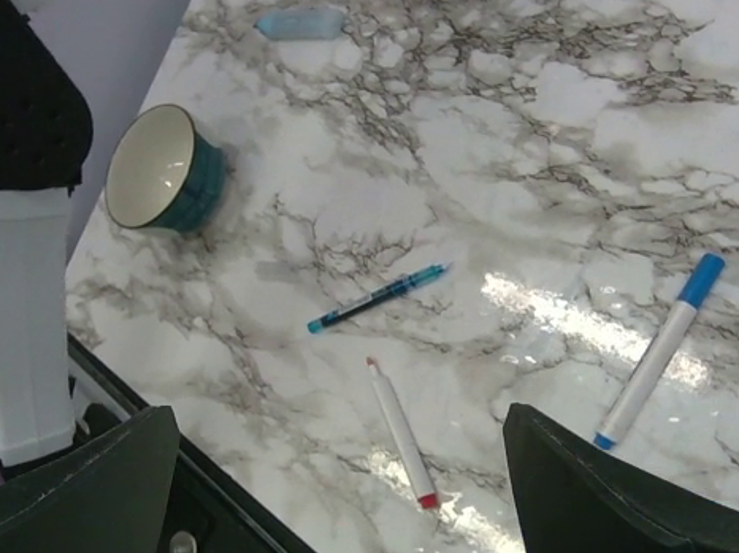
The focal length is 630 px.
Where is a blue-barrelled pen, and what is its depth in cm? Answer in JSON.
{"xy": [425, 276], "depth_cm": 43.5}
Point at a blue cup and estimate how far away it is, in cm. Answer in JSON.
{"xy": [167, 173], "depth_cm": 56.1}
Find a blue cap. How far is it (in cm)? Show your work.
Pixel: (696, 289)
Edges: (688, 303), (716, 255)
Size in pixels = sqrt((716 - 688)^2 + (303 - 255)^2) = 56 px
Real size ≈ 3.0 cm
Depth = focal length * real size / size in pixels = 630 * 3.0 / 56 = 33.8 cm
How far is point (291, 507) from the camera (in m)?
0.462
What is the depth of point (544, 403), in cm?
37.9
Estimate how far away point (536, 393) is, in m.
0.383
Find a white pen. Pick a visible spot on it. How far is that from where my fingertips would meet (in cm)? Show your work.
Where the fingertips would meet: at (338, 421), depth ≈ 14.9 cm
White pen: at (414, 466), depth ≈ 40.8 cm
Forward = object depth - fingertip depth = 40.8 - 14.9 = 25.9 cm
Right of the fingertips ≈ 3.9 cm
Down from the fingertips ≈ 6.4 cm
Total distance = sqrt(forward^2 + right^2 + down^2) = sqrt(25.9^2 + 3.9^2 + 6.4^2) = 27.0 cm
